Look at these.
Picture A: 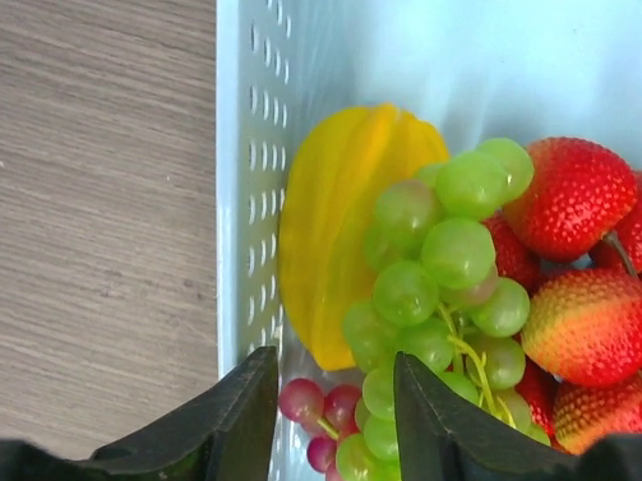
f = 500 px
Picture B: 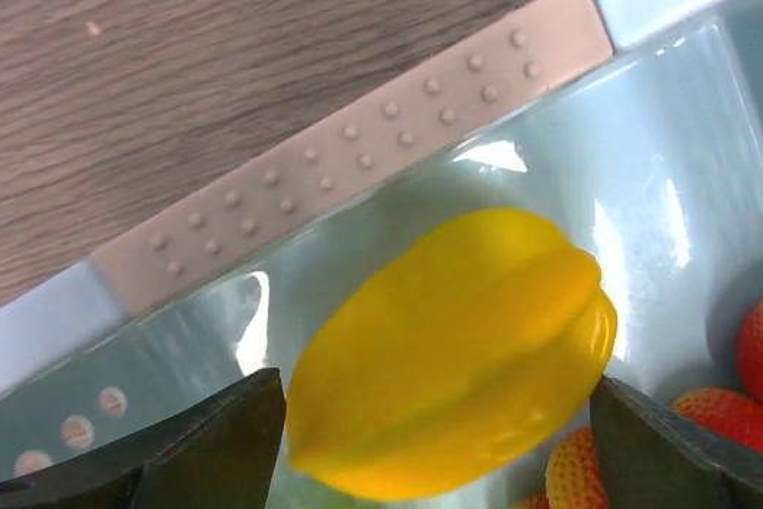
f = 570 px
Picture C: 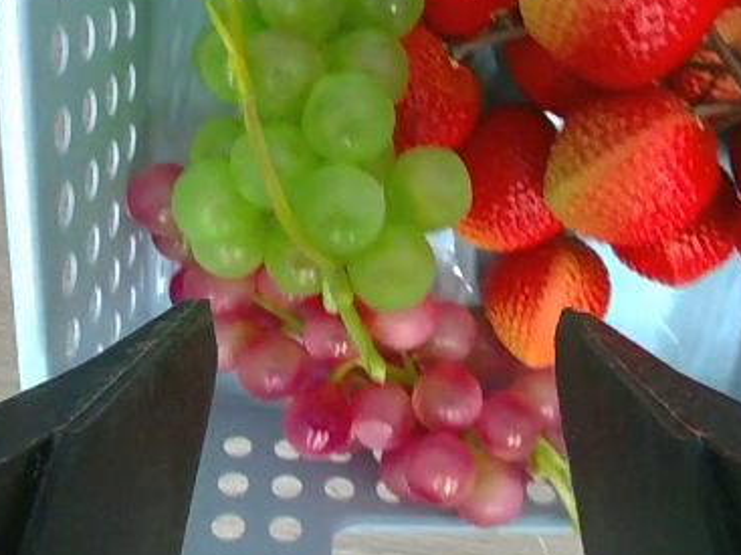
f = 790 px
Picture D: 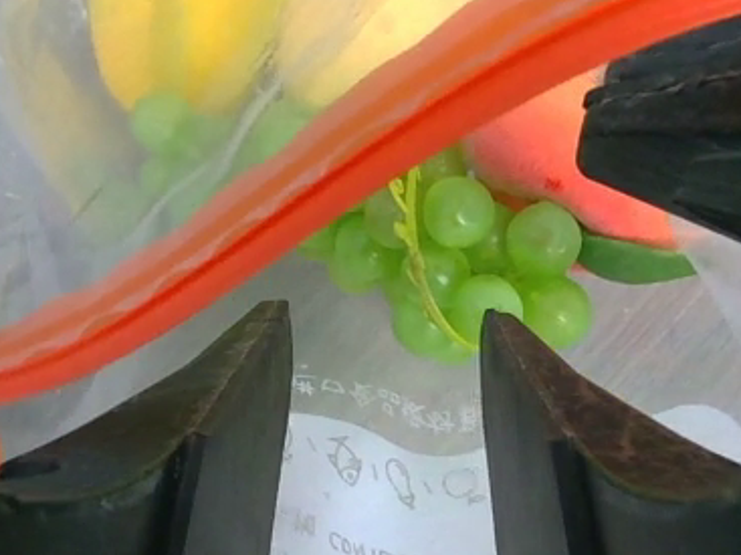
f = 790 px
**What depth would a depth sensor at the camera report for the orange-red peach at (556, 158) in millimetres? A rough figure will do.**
182 millimeters

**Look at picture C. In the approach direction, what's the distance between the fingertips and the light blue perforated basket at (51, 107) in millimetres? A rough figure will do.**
24 millimeters

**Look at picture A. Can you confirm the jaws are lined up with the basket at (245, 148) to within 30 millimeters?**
no

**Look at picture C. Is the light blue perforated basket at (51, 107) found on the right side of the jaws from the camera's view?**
no

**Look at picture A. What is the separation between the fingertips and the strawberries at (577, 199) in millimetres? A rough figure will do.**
87 millimeters

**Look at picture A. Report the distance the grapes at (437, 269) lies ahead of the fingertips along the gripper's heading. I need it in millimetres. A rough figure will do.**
5 millimeters

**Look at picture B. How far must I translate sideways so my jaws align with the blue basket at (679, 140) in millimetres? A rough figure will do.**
right by 66 millimeters

